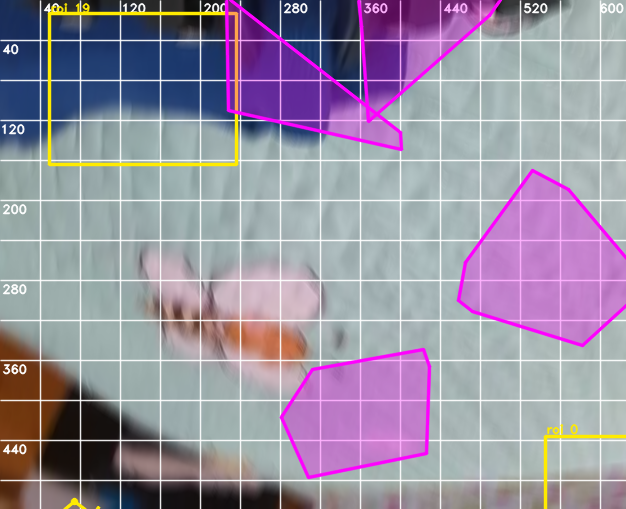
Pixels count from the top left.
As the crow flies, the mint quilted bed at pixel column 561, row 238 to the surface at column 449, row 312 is 4.5 inches.
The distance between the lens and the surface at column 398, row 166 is 9.6 inches.
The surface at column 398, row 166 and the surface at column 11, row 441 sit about 45.9 inches from each other.
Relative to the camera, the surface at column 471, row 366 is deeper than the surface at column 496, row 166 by 7.9 inches.
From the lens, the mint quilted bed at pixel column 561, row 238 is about 10.2 inches away.
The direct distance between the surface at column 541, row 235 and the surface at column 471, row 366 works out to 7.6 inches.
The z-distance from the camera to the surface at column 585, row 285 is 11.5 inches.
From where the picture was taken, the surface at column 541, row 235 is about 10.3 inches away.
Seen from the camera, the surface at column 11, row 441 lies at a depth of 40.2 inches.
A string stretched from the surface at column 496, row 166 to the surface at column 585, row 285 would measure 4.8 inches.
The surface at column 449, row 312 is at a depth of 14.1 inches.
